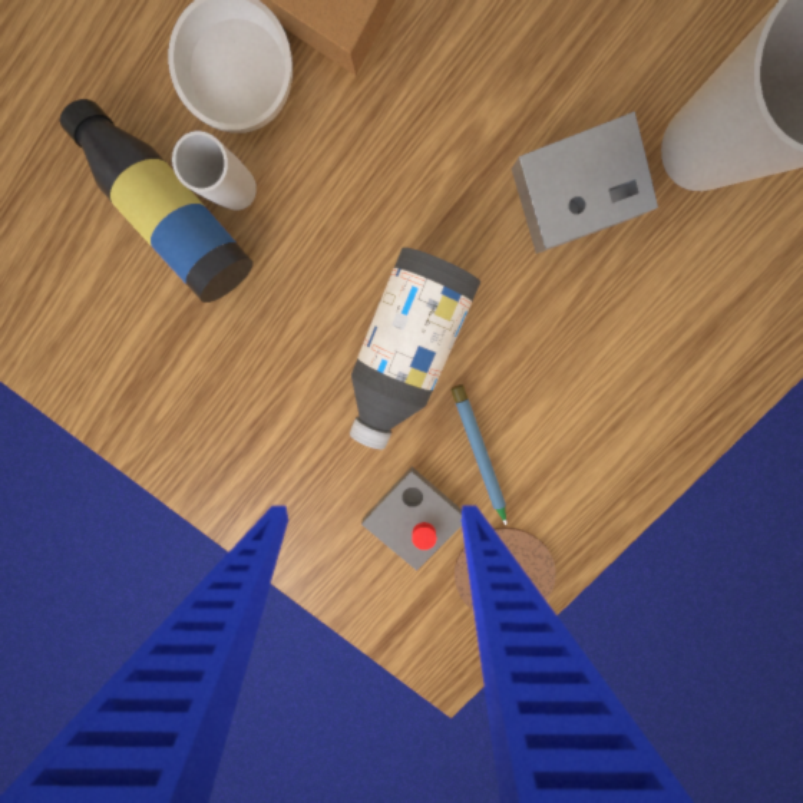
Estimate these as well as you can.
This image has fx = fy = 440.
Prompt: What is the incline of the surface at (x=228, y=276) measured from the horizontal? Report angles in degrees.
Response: 90

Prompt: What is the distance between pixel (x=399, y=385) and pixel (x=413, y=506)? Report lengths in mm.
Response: 121

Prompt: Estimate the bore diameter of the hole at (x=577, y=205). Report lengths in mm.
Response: 12

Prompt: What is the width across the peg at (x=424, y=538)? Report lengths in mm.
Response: 20

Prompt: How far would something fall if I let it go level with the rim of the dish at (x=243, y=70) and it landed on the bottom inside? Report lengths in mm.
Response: 15

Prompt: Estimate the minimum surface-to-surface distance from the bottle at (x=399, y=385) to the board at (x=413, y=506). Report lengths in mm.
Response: 36

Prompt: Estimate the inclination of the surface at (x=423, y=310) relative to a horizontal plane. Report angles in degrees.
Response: 1

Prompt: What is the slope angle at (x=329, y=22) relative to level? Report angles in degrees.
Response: 0

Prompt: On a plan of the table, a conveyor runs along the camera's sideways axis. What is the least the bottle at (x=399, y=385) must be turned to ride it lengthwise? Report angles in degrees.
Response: 67

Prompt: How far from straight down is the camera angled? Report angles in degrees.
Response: 11

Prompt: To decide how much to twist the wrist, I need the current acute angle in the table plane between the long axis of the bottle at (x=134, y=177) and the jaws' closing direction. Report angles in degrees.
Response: 49

